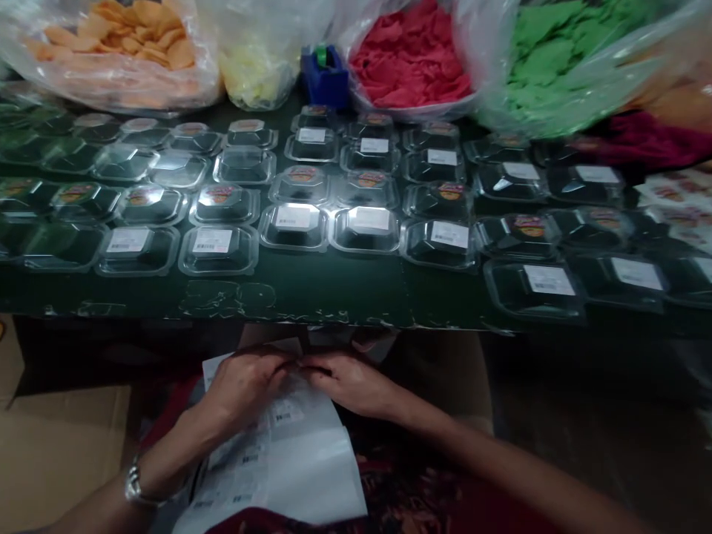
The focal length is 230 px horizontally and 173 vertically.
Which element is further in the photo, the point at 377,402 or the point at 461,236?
the point at 461,236

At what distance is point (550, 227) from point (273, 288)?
35.8 centimetres

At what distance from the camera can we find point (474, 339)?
0.446 meters

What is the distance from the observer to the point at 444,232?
11.50 inches

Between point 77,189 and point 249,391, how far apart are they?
0.369 meters

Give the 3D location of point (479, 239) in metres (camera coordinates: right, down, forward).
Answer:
(0.138, -0.044, 0.331)

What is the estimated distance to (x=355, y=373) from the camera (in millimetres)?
248

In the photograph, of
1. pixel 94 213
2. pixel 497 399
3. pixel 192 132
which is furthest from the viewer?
pixel 497 399

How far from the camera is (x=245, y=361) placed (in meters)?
0.219

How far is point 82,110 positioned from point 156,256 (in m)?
0.449

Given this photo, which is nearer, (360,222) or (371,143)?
(360,222)

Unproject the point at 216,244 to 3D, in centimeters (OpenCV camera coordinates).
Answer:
(-14.6, -3.2, 21.6)

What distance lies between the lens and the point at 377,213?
0.932ft

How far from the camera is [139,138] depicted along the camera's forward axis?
0.283 metres

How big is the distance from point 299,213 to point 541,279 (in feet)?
0.853

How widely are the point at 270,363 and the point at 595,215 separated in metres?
0.434

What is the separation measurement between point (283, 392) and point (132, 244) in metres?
0.297

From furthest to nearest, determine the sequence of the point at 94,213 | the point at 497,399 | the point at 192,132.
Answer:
the point at 497,399
the point at 192,132
the point at 94,213

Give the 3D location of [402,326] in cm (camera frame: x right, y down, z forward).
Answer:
(4.2, 7.9, 25.5)

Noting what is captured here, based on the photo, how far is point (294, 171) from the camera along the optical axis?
0.953 ft

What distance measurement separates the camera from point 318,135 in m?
0.339

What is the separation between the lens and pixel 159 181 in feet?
0.864

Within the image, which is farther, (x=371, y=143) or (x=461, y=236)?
(x=371, y=143)
